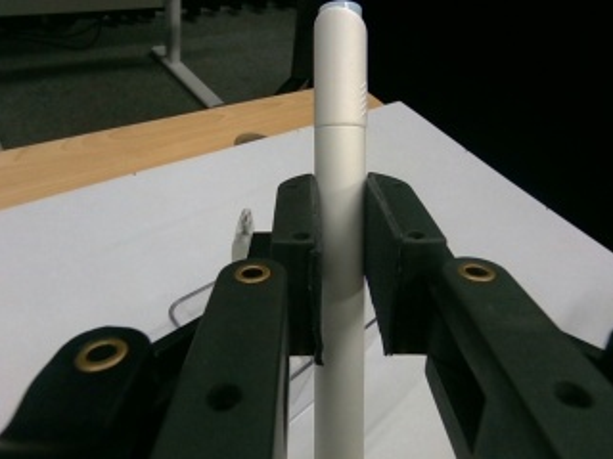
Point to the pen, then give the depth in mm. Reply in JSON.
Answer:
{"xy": [340, 238], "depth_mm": 97}

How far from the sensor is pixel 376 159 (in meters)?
0.496

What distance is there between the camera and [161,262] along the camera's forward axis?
33.1 centimetres

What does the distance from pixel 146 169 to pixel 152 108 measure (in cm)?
133.4

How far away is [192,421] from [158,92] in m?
1.847

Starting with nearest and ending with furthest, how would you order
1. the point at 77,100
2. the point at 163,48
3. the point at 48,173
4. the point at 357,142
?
1. the point at 357,142
2. the point at 48,173
3. the point at 77,100
4. the point at 163,48

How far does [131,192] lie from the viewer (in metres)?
0.376

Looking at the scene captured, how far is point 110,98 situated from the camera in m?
1.598

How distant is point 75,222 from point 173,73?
1.641 meters

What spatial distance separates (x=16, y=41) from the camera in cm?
175.0

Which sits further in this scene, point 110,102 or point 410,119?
point 110,102

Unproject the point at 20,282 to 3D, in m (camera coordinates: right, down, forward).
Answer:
(-0.201, 0.037, 0.292)

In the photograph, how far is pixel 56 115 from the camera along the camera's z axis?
1.465 metres

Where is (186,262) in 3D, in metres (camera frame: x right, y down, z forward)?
(-0.096, 0.027, 0.336)

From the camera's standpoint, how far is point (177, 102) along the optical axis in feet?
5.525

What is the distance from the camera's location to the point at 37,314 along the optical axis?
0.280 metres

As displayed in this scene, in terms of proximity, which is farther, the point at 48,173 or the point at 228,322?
the point at 48,173

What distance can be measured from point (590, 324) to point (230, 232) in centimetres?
34.8
